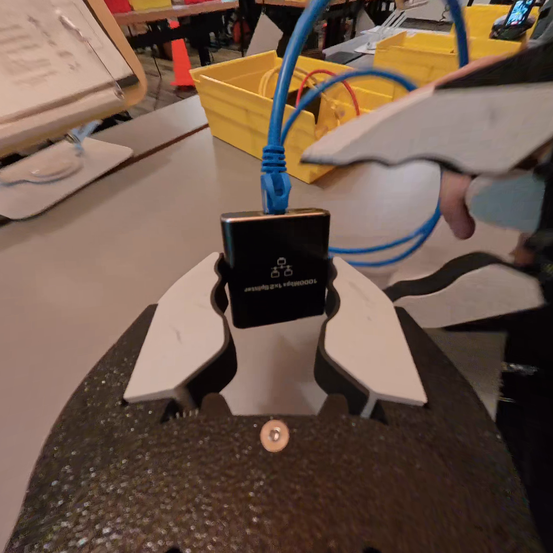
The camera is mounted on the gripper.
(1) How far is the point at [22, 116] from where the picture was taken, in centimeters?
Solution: 27.3
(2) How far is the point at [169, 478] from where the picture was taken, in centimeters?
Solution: 4.3
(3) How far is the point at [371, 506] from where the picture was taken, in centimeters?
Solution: 4.0
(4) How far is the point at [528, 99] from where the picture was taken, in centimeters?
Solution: 7.9
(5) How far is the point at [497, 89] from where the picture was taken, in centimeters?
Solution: 8.0
